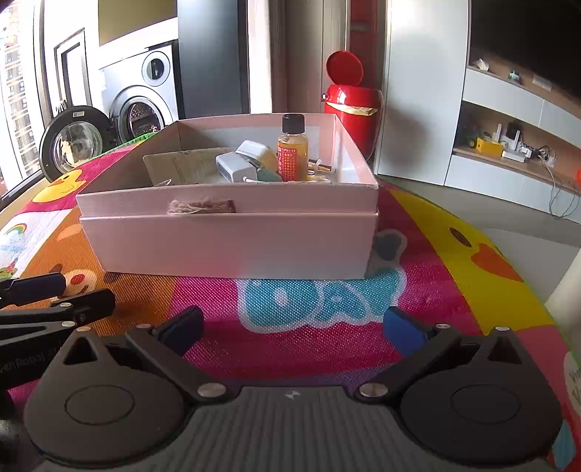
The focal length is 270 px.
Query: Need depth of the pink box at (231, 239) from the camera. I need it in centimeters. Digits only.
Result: 15.8
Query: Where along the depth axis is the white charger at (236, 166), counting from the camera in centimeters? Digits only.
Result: 22.7
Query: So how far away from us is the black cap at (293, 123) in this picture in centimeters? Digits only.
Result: 23.0
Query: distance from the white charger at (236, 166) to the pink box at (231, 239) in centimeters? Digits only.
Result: 9.3
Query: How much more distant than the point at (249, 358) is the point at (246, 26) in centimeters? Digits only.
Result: 75.6
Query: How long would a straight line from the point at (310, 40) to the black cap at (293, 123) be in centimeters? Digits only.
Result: 118.2
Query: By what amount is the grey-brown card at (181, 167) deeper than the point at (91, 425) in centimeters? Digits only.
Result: 20.2
